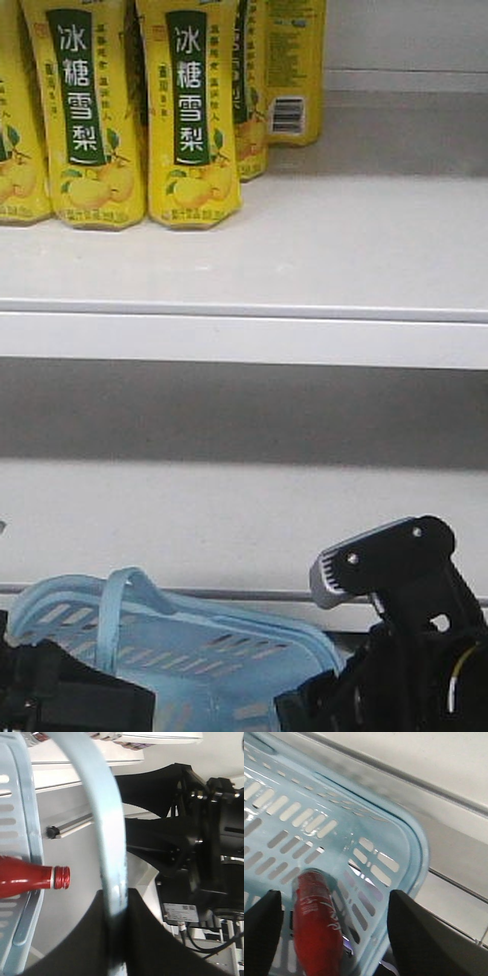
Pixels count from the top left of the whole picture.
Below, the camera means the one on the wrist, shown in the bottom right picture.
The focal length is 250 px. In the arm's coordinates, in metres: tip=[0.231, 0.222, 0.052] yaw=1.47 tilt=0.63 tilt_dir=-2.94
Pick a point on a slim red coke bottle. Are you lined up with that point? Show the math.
Slim red coke bottle: at (316, 928)
Where the gripper would land if lowered vertically: (363, 907)
Gap right in the picture ≈ -0.046 m
Gap up in the picture ≈ -0.021 m
Picture right, in the arm's axes = (cos(yaw), sin(yaw)) = (cos(1.47), sin(1.47)) = (0.101, 0.995)
Picture up, in the arm's axes = (-sin(yaw), cos(yaw)) = (-0.995, 0.101)
Move = gap right · picture right + gap up · picture up = -0.046 · (0.101, 0.995) + (-0.021) · (-0.995, 0.101) = (0.016, -0.048) m
Goal = tip + move = (0.231, 0.222) + (0.016, -0.048) = (0.247, 0.174) m
Distance to move = √(0.016² + (-0.048)²) = 0.051 m
Lined up (within 0.02 m)? 0.051 ≥ 0.02, so no
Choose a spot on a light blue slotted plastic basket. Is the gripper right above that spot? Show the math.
Light blue slotted plastic basket: at (403, 833)
Where the gripper would land if lowered vertically: (363, 907)
Gap right in the picture ≈ 0.039 m
Gap up in the picture ≈ 0.058 m
Picture right, in the arm's axes = (cos(yaw), sin(yaw)) = (cos(1.47), sin(1.47)) = (0.101, 0.995)
Picture up, in the arm's axes = (-sin(yaw), cos(yaw)) = (-0.995, 0.101)
Move = gap right · picture right + gap up · picture up = 0.039 · (0.101, 0.995) + 0.058 · (-0.995, 0.101) = (-0.054, 0.045) m
Goal = tip + move = (0.231, 0.222) + (-0.054, 0.045) = (0.177, 0.267) m
Distance to move = √((-0.054)² + 0.045²) = 0.070 m
Lined up (within 0.02 m)? 0.070 ≥ 0.02, so no
